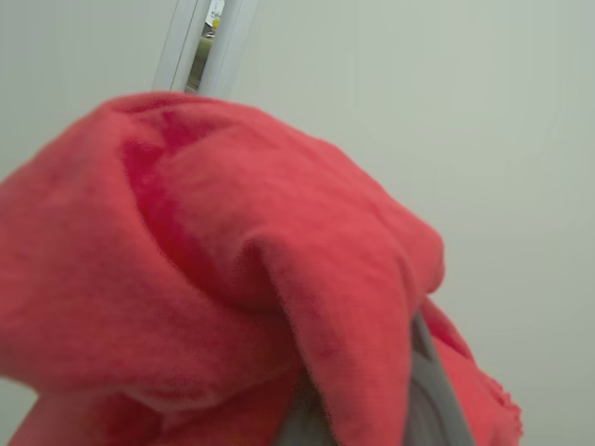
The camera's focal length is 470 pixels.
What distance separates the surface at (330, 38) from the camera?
60.3 cm
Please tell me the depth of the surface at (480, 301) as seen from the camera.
75.1 cm
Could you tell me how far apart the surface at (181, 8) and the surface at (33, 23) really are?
14.3 cm
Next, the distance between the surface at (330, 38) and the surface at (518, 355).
64.1 cm
